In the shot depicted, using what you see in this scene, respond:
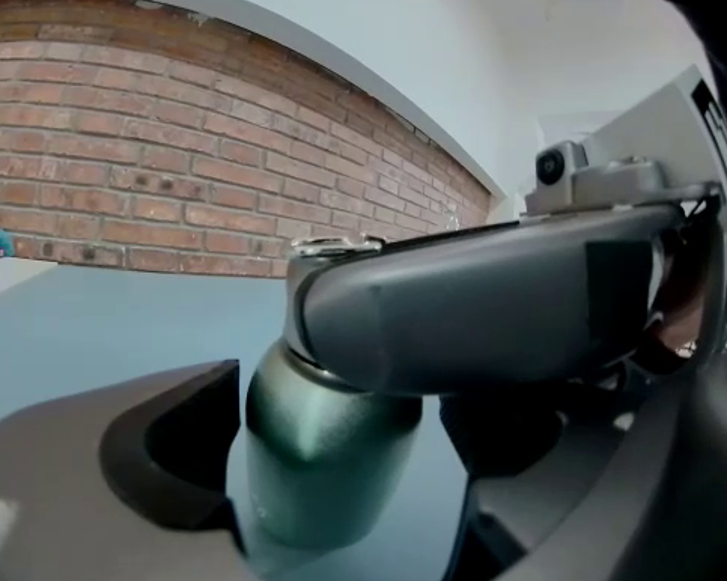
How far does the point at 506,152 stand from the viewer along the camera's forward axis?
128.4 cm

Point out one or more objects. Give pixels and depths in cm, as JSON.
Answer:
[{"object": "dark green metal bottle", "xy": [319, 450], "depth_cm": 8.5}]

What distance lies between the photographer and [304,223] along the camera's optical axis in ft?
2.062

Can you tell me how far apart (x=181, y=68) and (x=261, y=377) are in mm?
690

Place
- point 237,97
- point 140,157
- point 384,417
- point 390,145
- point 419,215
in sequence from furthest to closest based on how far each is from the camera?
point 419,215, point 390,145, point 237,97, point 140,157, point 384,417

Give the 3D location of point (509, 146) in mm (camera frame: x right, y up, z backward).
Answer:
(1092, 1001, -1314)

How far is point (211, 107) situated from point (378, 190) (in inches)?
23.52

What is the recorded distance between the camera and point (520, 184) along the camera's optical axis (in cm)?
133.1

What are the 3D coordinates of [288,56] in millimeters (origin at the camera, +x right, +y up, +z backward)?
(-205, 662, -423)

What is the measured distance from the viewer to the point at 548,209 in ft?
0.289

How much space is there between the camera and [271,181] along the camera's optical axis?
1.732 feet

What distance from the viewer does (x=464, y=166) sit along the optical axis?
3.509ft

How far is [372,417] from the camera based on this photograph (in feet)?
0.285

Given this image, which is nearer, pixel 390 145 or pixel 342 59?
pixel 342 59

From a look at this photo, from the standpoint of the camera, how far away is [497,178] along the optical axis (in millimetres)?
1210

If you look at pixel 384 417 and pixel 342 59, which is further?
pixel 342 59

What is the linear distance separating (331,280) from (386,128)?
920 millimetres

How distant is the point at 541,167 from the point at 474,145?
1.182m
